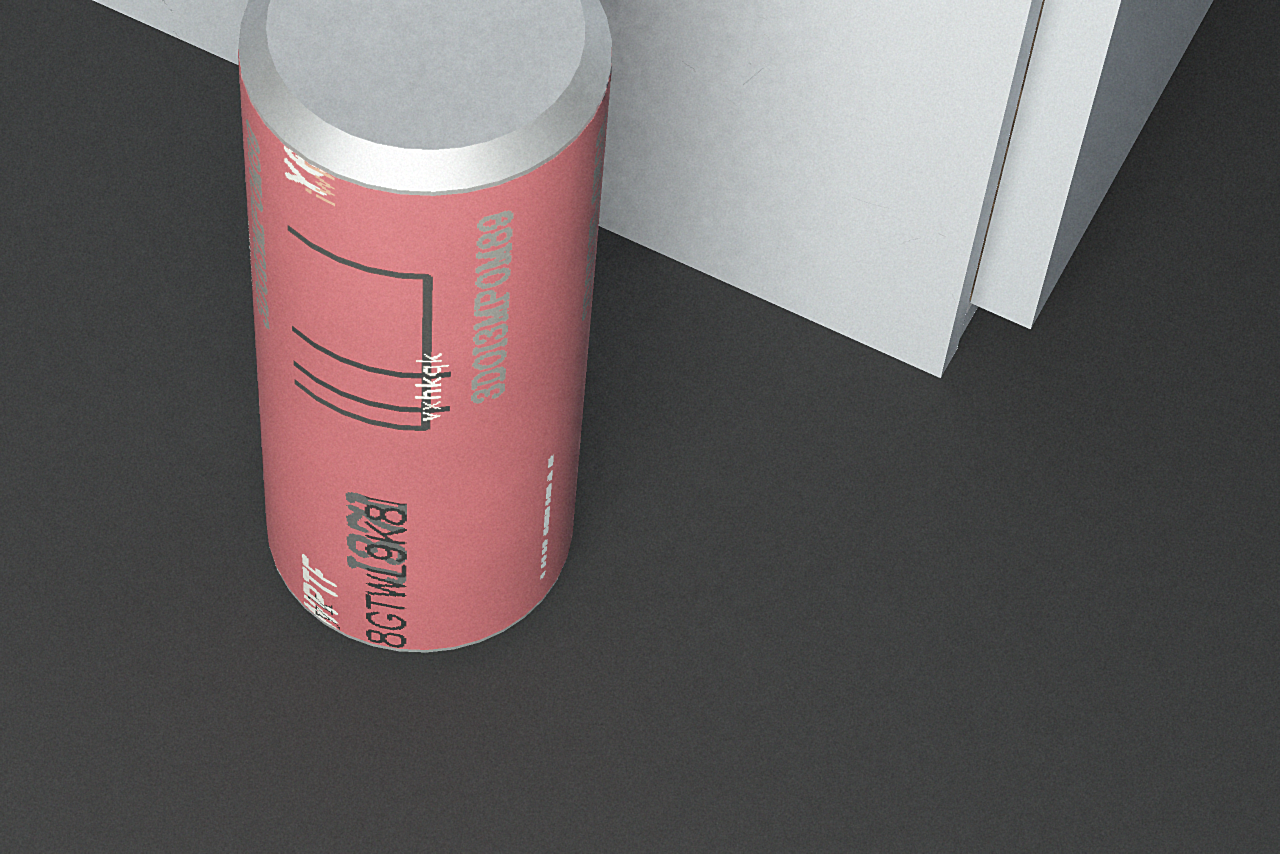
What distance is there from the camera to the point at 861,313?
1.947 ft

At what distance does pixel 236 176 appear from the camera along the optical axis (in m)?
0.61

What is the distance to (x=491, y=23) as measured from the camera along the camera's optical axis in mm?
462

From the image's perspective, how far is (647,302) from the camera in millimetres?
602

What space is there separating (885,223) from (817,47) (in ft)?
0.13

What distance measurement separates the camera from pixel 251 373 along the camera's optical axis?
0.59 meters

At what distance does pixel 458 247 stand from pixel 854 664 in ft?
0.45

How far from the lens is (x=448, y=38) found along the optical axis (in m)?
0.46

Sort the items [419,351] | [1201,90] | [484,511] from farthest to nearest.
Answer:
1. [1201,90]
2. [484,511]
3. [419,351]

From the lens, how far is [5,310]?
59.2 centimetres

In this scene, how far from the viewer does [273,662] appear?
1.821ft

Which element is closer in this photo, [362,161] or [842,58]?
[362,161]

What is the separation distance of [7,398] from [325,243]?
0.449 ft

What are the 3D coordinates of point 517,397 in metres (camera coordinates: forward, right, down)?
(0.498, -0.019, -0.004)

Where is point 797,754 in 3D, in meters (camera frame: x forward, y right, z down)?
(0.551, 0.027, 0.055)

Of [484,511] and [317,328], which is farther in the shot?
[484,511]

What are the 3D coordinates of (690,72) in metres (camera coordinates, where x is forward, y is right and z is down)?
(0.565, 0.009, -0.061)

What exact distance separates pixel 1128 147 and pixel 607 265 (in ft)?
0.33

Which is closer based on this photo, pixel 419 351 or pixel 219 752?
pixel 419 351

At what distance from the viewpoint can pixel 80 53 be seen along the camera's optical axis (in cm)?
62.7

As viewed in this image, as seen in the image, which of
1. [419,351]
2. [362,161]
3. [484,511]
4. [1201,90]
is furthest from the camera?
[1201,90]

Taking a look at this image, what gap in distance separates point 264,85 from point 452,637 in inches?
5.04

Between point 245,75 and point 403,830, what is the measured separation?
0.14m
